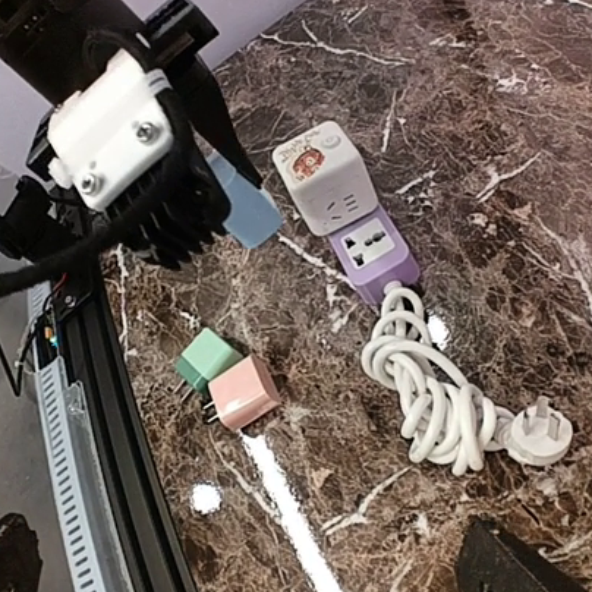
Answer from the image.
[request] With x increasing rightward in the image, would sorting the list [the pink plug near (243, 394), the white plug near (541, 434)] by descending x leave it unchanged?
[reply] No.
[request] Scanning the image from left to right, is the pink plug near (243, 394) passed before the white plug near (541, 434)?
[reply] Yes.
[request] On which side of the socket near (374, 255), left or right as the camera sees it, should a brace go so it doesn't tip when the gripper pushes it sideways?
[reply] Right.
